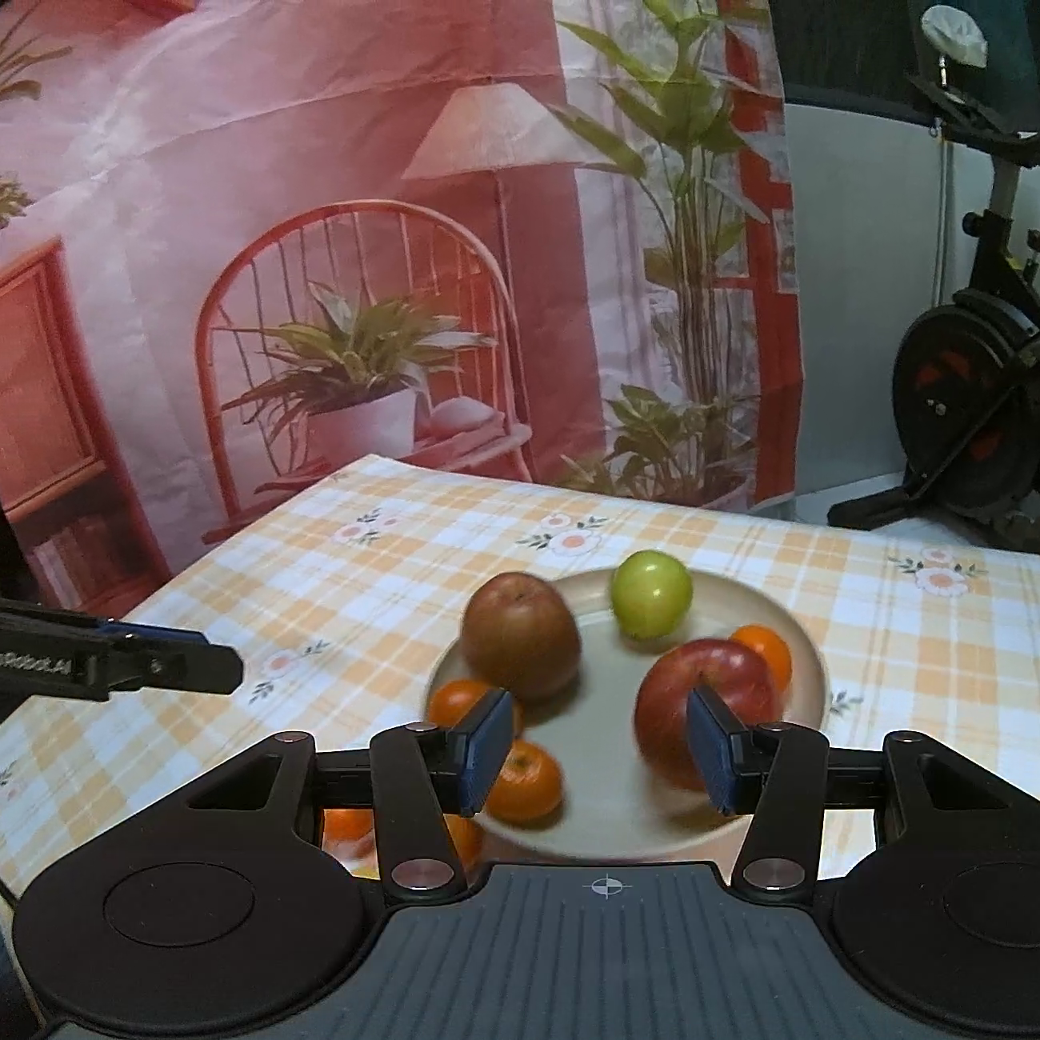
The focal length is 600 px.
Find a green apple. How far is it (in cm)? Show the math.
Pixel: (652, 593)
Opposite edges: (646, 549), (658, 642)
Size in pixels = √((658 - 646)² + (642 - 549)²) = 94 px
Physical size ≈ 5.1 cm
Depth = focal length · physical size / size in pixels = 600 · 5.1 / 94 = 32.6 cm
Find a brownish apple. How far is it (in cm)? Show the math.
Pixel: (522, 645)
Opposite edges: (466, 607), (579, 666)
Size in pixels = √((579 - 466)² + (666 - 607)²) = 127 px
Physical size ≈ 6.4 cm
Depth = focal length · physical size / size in pixels = 600 · 6.4 / 127 = 30.2 cm
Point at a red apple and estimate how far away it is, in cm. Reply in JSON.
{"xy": [665, 710], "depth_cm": 22.4}
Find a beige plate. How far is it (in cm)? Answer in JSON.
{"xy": [612, 721], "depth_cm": 28.8}
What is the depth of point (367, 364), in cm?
66.3
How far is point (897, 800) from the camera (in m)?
0.07
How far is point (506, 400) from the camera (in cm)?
77.6
